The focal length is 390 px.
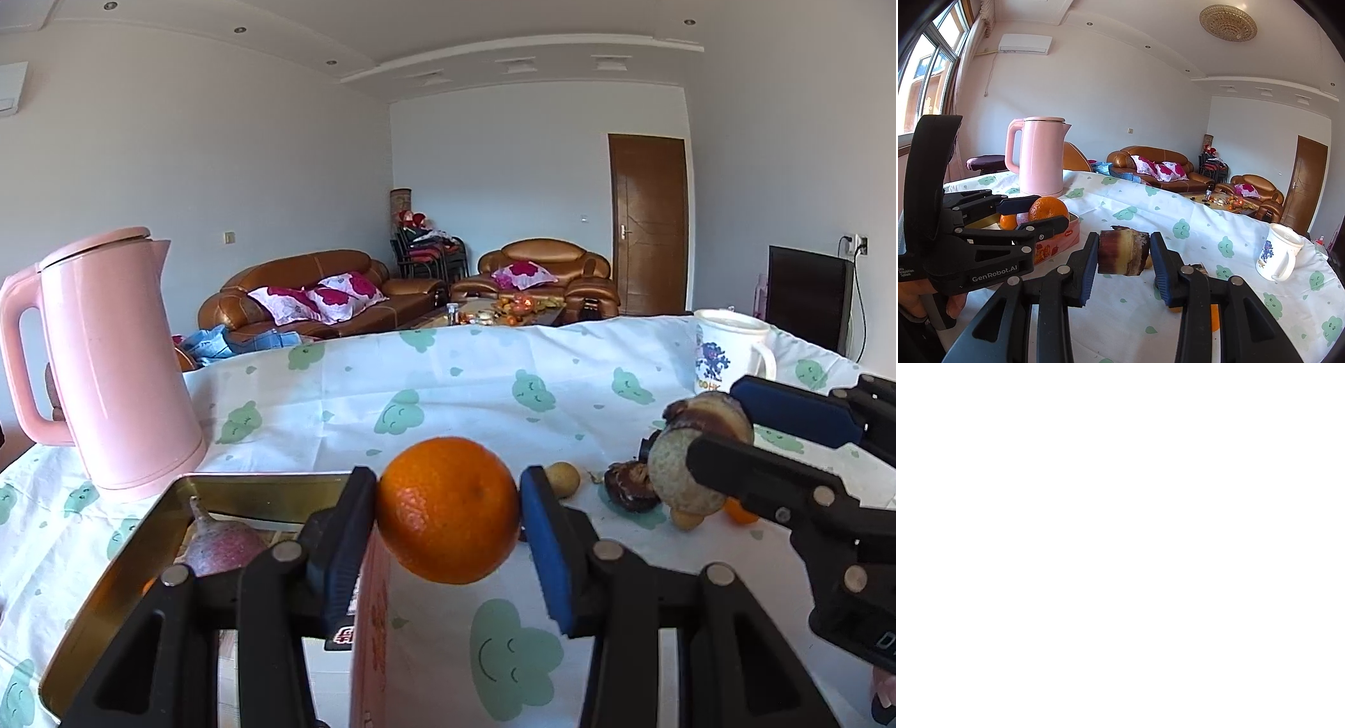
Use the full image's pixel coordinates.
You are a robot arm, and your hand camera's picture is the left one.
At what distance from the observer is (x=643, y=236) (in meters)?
3.725

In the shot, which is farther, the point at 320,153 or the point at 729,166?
the point at 320,153

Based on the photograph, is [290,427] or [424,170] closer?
[290,427]

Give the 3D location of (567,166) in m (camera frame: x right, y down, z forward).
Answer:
(1.297, -2.162, 3.754)

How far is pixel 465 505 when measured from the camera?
0.333 feet

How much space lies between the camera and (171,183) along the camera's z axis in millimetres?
1926

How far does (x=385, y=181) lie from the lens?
14.166ft

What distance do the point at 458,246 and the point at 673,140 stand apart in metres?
2.780

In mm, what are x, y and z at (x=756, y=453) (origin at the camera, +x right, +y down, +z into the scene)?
(87, 25, 83)

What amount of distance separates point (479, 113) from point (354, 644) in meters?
4.824

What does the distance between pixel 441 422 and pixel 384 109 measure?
500.4cm

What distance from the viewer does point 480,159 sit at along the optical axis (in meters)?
4.038

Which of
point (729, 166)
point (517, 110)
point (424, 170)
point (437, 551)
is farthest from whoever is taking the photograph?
point (424, 170)

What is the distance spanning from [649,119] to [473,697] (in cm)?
476.3

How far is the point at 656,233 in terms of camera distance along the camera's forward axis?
144.43 inches

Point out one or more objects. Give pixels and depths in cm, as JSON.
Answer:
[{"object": "tabletop", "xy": [396, 381], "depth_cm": 41.8}, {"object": "gold-lined tin", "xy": [140, 554], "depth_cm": 15.4}]

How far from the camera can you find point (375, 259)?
13.663ft

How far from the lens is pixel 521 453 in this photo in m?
0.314
